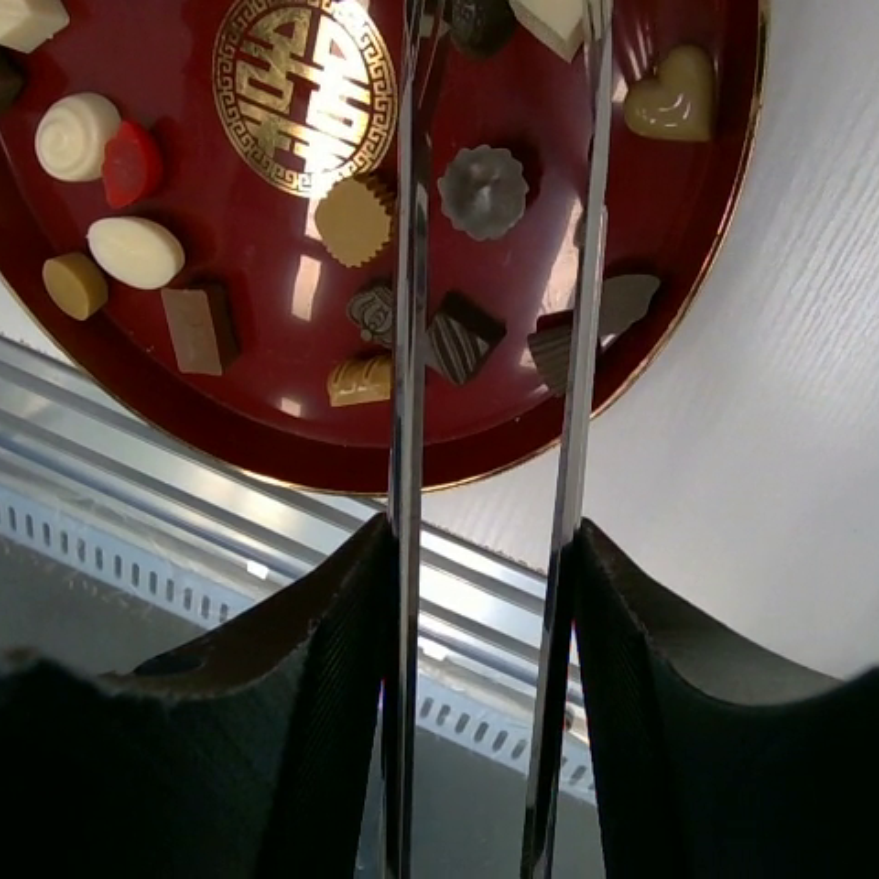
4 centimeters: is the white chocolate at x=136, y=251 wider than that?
nope

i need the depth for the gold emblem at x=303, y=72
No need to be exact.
24 centimeters from the camera.

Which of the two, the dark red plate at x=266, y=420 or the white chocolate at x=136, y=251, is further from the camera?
The dark red plate is further.

